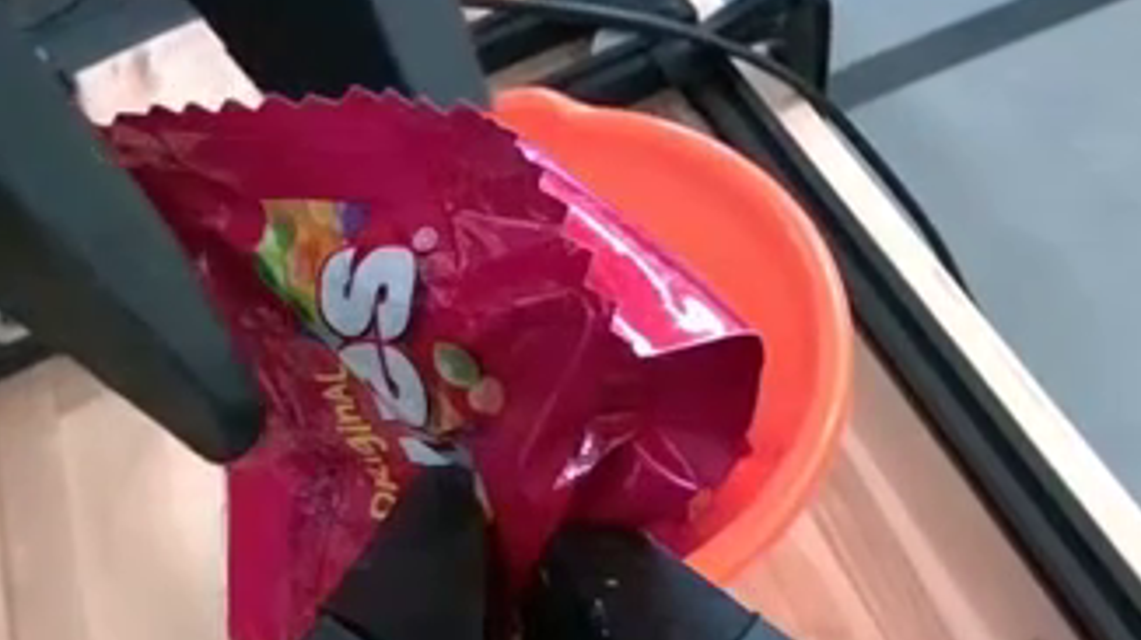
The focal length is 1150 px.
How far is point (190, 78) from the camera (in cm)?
61.0
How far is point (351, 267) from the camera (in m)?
0.107
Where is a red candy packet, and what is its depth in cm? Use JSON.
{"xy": [470, 330], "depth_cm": 10.0}
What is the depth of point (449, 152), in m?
0.102
